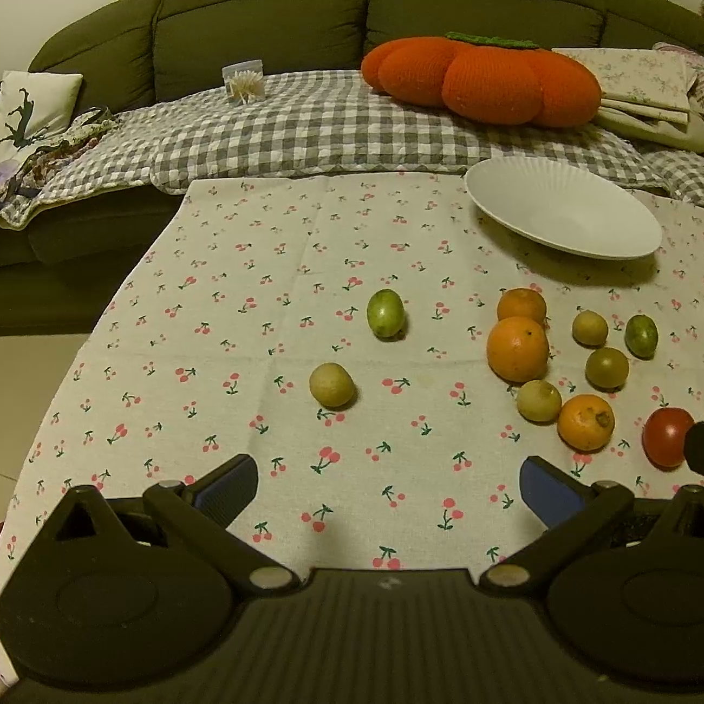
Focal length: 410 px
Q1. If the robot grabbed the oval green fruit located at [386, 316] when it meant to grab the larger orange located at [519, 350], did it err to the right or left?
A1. left

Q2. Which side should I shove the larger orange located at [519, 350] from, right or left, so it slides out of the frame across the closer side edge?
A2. left

